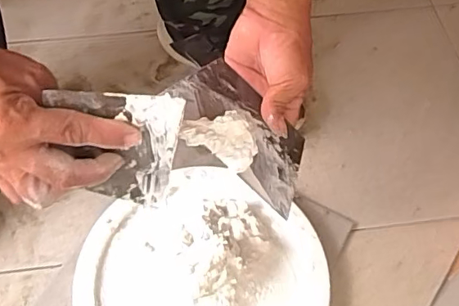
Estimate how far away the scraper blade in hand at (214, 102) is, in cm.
44.8
